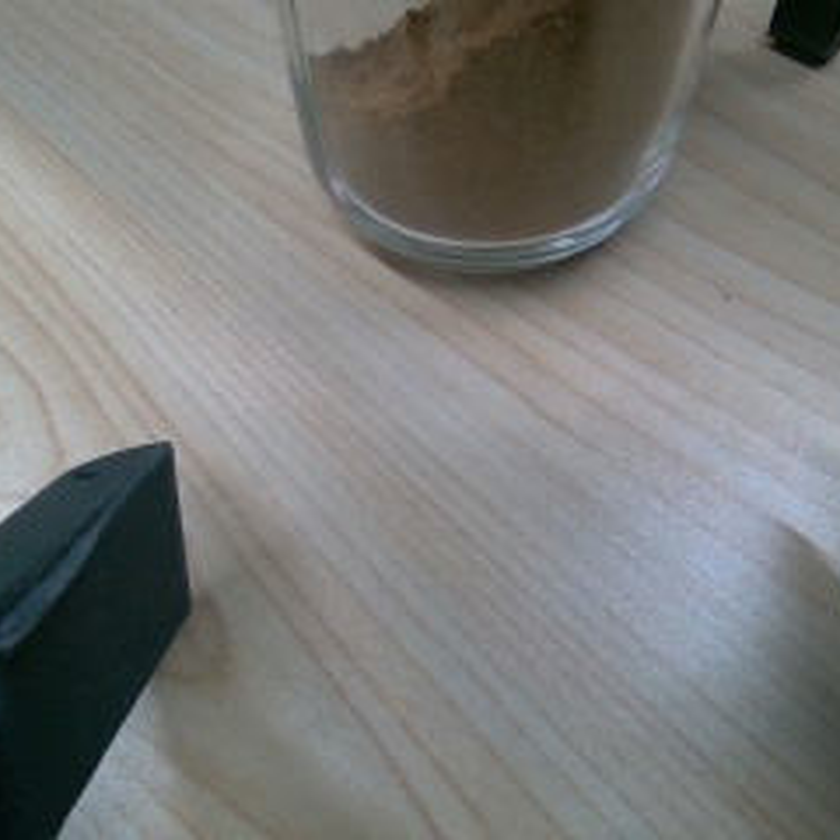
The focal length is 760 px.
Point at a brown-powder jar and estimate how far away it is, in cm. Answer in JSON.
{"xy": [502, 120], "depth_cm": 12.5}
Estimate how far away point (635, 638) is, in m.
0.124
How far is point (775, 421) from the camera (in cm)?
14.3
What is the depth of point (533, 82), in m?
0.119
